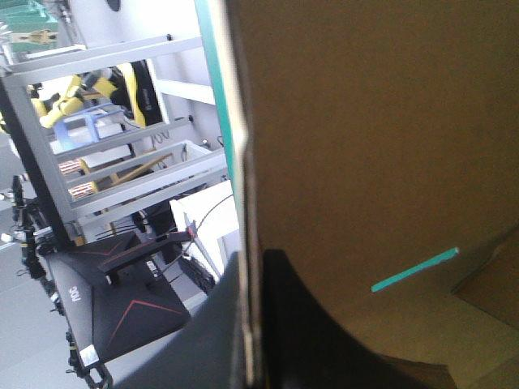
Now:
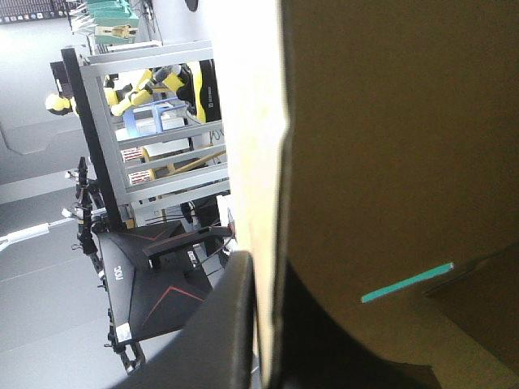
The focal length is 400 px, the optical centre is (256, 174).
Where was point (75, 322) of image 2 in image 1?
[30, 352]
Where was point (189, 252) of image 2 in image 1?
[148, 262]
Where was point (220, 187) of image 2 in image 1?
[171, 192]
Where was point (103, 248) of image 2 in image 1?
[53, 270]
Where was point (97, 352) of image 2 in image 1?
[57, 380]
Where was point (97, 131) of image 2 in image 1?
[30, 147]
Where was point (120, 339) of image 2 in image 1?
[86, 363]
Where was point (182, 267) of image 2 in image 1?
[142, 279]
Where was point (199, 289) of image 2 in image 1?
[165, 299]
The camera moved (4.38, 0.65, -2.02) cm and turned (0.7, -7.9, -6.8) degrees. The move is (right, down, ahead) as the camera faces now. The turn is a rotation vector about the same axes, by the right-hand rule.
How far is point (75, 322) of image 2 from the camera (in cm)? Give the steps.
In image 1: (30, 352)
Lens distortion: small
With the camera's turn undone = (30, 352) rotated by (-0.7, 7.9, 6.8) degrees = (79, 322)
Parallax in x = 79 - 75 = 4 px, too small to triangulate
Depth by eye: about 400.1 cm
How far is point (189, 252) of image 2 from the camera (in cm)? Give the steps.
In image 1: (148, 262)
Lens distortion: small
With the camera's turn undone = (148, 262) rotated by (-0.7, 7.9, 6.8) degrees = (196, 255)
Parallax in x = 196 - 189 = 7 px, too small to triangulate
Depth by eye: about 258.0 cm
